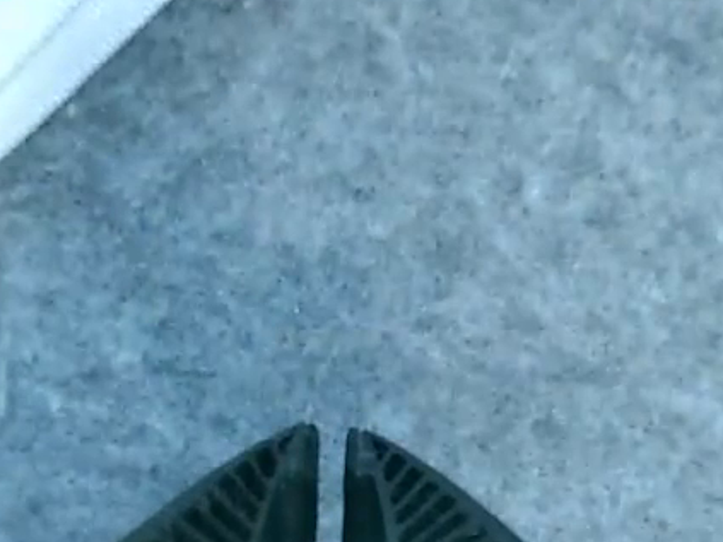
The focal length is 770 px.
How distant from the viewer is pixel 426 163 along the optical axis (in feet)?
0.475

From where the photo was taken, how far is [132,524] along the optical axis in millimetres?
133

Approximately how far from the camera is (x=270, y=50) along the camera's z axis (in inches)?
5.88

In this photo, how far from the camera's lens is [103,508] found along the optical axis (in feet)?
0.439

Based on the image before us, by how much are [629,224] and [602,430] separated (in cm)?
3.8

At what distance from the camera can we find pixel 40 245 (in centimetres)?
14.2

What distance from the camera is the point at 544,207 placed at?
0.143 m

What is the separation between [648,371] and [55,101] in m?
0.115

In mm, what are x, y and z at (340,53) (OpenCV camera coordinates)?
(-4, -41, 149)

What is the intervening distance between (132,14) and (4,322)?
0.193ft

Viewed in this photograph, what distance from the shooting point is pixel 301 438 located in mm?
116

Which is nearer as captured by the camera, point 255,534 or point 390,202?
point 255,534

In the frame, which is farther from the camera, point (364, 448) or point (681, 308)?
point (681, 308)

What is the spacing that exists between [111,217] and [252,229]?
26mm

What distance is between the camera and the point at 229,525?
0.332 feet

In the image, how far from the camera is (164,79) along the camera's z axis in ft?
0.487

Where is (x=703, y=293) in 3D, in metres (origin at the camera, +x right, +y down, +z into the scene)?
(0.062, 0.004, 0.140)

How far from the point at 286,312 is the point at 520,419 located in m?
0.046

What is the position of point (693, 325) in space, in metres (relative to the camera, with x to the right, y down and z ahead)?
(0.060, 0.010, 0.139)

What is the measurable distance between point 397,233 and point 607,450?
0.054m

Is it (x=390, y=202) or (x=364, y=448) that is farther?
(x=390, y=202)
